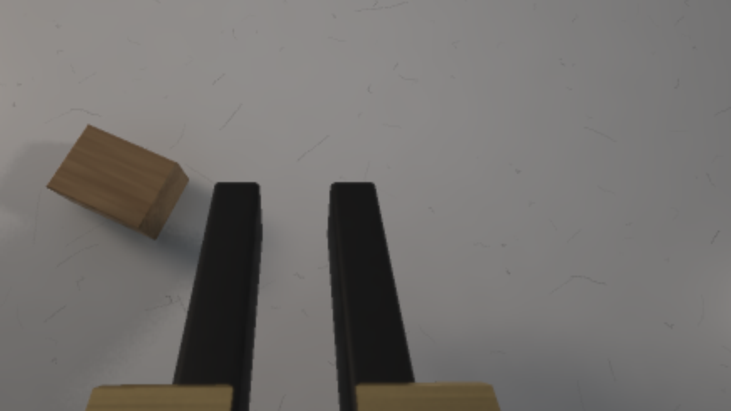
Euclidean distance, fingertips → the block?
[A] 0.055 meters
[B] 0.026 meters
[A]
Robot, is point <452, 172> under 0.03 meters from your finger tips?
[A] Yes
[B] No
[B]
Should the TCP slide left or right to align with point <721, 184>?
[A] left
[B] right
[B]
Given the gripper's current pointing direction, how far ahead of the fingertips is point <721, 184>?
[A] 0.020 meters
[B] 0.056 meters
[C] 0.034 meters
[D] 0.093 meters
[C]
